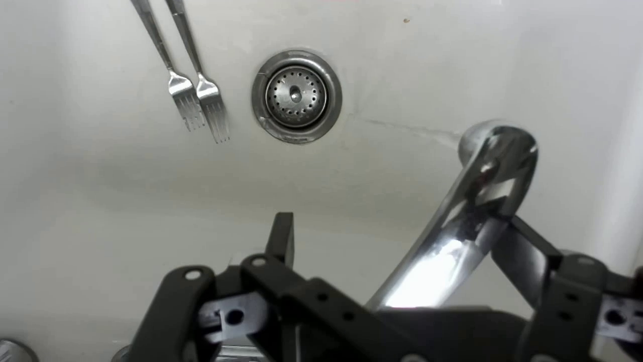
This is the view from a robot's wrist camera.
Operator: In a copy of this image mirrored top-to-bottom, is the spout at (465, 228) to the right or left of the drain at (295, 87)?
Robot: right
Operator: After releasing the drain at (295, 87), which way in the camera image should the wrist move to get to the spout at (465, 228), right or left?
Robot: right
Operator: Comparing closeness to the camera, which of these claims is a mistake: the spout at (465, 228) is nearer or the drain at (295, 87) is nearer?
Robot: the drain is nearer
